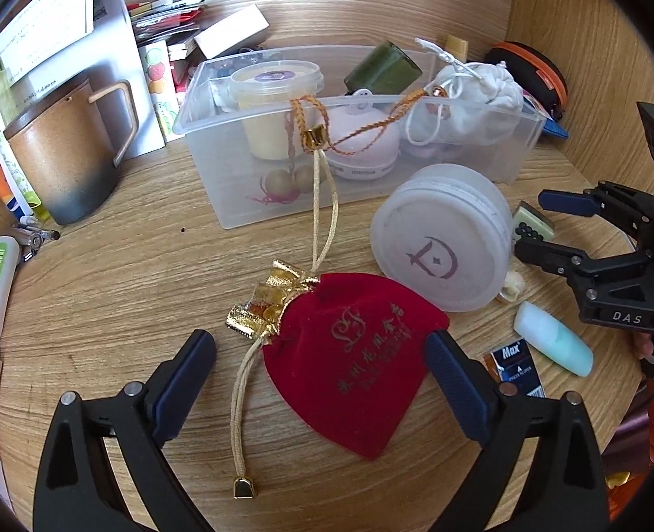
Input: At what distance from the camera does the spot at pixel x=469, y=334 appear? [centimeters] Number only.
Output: 12.2
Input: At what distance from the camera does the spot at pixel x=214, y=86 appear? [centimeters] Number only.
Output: 19.3
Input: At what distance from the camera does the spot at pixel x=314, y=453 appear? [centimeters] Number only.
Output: 9.0
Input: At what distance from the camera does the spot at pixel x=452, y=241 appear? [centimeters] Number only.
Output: 9.8
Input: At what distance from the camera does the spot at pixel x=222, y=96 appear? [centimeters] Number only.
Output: 20.4
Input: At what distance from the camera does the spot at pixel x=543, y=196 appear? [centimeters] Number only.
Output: 16.6
